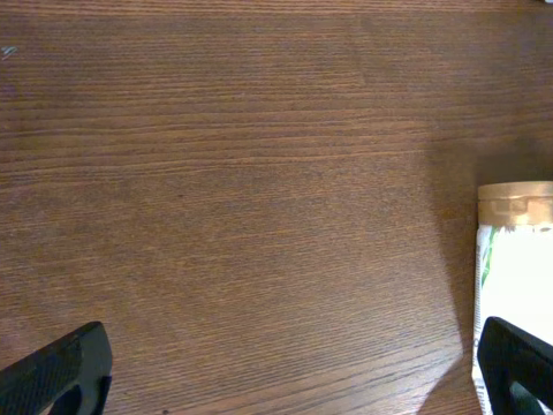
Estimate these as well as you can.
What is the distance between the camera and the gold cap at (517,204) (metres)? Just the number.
0.229

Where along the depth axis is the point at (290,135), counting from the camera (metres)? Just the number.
0.256

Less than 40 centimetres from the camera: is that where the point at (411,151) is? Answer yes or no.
yes

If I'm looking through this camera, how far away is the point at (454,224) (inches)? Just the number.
10.6

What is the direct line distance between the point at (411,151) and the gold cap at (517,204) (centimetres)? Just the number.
7.8

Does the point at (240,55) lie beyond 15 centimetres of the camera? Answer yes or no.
yes

